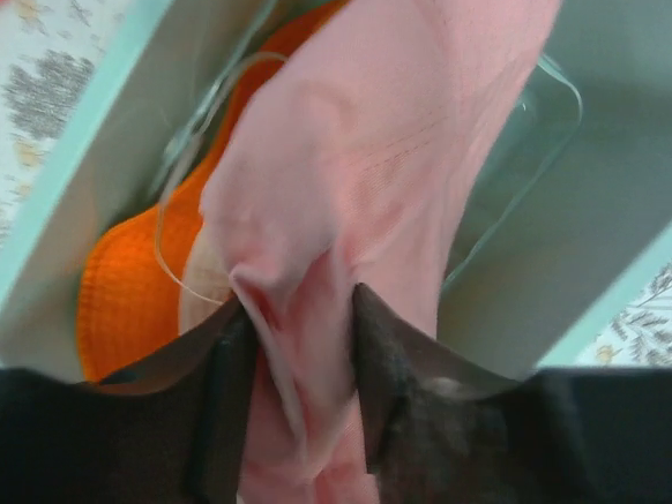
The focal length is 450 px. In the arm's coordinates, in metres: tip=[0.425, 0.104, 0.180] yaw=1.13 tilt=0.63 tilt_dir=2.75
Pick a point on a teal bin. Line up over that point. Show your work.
Teal bin: pixel (565, 233)
Spot straight below the gripper: (304, 288)
Gap right in the picture: about 0.124 m
Gap up in the picture: about -0.001 m
Picture right, in the arm's axes = (cos(yaw), sin(yaw)) = (cos(1.13), sin(1.13)) = (0.427, 0.904)
Picture up, in the arm's axes = (-sin(yaw), cos(yaw)) = (-0.904, 0.427)
Move = gap right * picture right + gap up * picture up = 0.124 * (0.427, 0.904) + (-0.001) * (-0.904, 0.427) = (0.054, 0.112) m
New position = tip + move = (0.425, 0.104) + (0.054, 0.112) = (0.479, 0.216) m
Length of the move = sqrt(0.054^2 + 0.112^2) = 0.124 m
Already lined up (within 0.02 m)? 0.124 >= 0.02, so no
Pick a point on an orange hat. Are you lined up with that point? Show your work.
Orange hat: pixel (129, 299)
Spot straight below the gripper: (304, 288)
Gap right in the picture: about -0.091 m
Gap up in the picture: about -0.031 m
Picture right, in the arm's axes = (cos(yaw), sin(yaw)) = (cos(1.13), sin(1.13)) = (0.427, 0.904)
Picture up, in the arm's axes = (-sin(yaw), cos(yaw)) = (-0.904, 0.427)
Move = gap right * picture right + gap up * picture up = -0.091 * (0.427, 0.904) + (-0.031) * (-0.904, 0.427) = (-0.011, -0.096) m
New position = tip + move = (0.425, 0.104) + (-0.011, -0.096) = (0.414, 0.008) m
Length of the move = sqrt((-0.011)^2 + (-0.096)^2) = 0.097 m
Lined up (within 0.02 m)? 0.097 >= 0.02, so no
